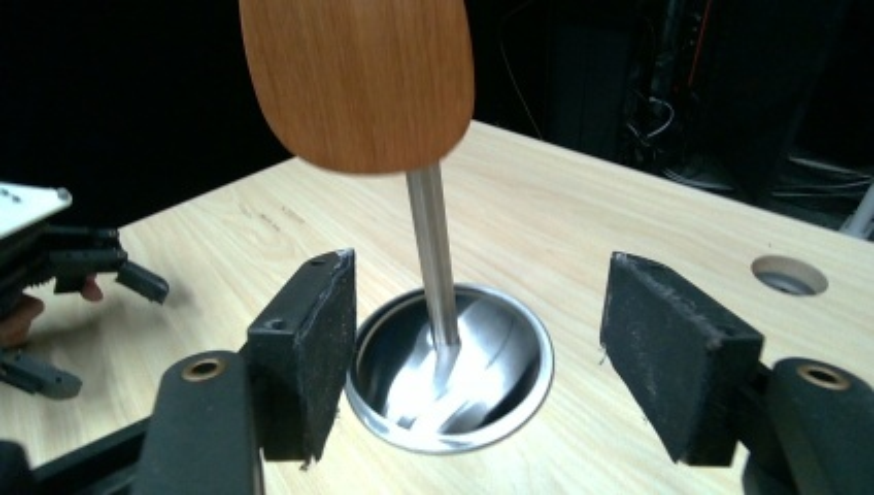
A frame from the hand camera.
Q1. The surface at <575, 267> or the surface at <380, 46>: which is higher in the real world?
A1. The surface at <380, 46>

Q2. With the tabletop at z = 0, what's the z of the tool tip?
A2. 7.2 inches

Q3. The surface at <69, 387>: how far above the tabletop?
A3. 1.4 inches

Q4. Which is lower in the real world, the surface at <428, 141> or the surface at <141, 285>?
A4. The surface at <141, 285>

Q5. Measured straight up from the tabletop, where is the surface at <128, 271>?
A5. 2.0 inches

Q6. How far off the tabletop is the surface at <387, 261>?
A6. 0.0 inches

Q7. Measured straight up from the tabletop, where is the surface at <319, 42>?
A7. 8.7 inches

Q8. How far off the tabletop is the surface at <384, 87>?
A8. 8.0 inches

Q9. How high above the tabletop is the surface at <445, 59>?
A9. 8.3 inches

